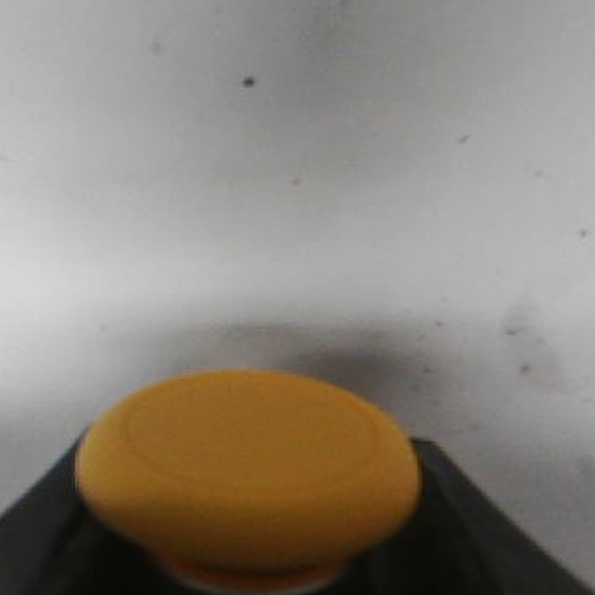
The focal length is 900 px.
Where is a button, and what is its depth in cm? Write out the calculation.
Location: (246, 473)
Edge pixels: (77, 477), (418, 477)
Apparent size = 418 - 77 = 341 px
Physical size: about 3.9 cm
Distance from the camera = focal length * physical size / apparent size = 900 * 3.9 / 341 = 10.3 cm
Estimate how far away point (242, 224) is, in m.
0.136
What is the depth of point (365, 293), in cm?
13.9
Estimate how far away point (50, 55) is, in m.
0.131
